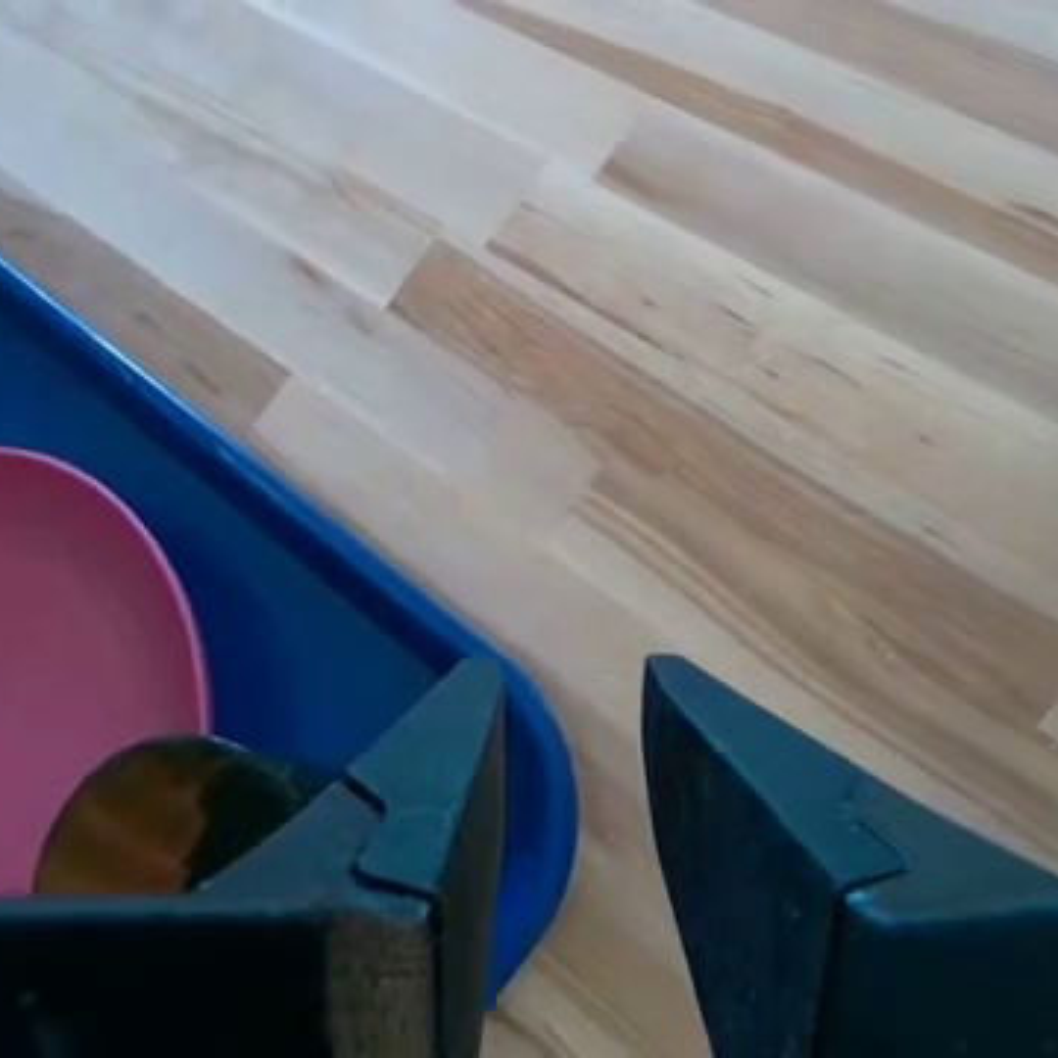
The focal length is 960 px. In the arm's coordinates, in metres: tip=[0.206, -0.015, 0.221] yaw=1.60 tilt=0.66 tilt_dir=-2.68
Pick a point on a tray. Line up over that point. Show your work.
Tray: at (95, 386)
Going straight down, the gripper lands at: (737, 737)
Error right in the image ≈ -0.276 m
Error up in the image ≈ 0.158 m
Image right, in the arm's axes = (cos(yaw), sin(yaw)) = (cos(1.60), sin(1.60)) = (-0.029, 1.000)
Image up, in the arm's axes = (-sin(yaw), cos(yaw)) = (-1.000, -0.029)
Move = error right × image right + error up × image up = -0.276 × (-0.029, 1.000) + 0.158 × (-1.000, -0.029) = (-0.150, -0.281) m
Target = tip + move = (0.206, -0.015) + (-0.150, -0.281) = (0.056, -0.296) m
Distance to move = √((-0.150)² + (-0.281)²) = 0.319 m
Already lined up (within 0.02 m)? 0.319 ≥ 0.02, so no
